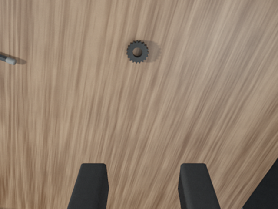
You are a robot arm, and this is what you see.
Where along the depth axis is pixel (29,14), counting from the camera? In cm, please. 28.0 centimetres
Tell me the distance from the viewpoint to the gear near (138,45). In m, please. 0.292 metres
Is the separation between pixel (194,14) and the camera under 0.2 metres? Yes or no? no
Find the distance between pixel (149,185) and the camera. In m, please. 0.428 metres
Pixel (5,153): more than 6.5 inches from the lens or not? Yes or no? yes
